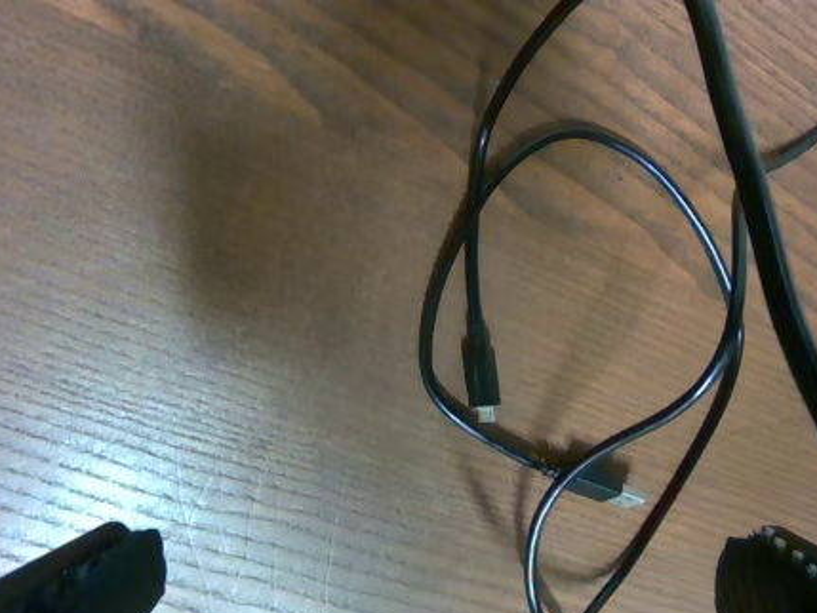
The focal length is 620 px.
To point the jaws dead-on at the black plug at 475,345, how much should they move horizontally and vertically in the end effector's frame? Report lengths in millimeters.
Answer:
Right: 12 mm / down: 28 mm.
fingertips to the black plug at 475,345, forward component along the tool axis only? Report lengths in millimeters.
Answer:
132 mm.
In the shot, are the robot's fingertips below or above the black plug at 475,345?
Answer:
Below.
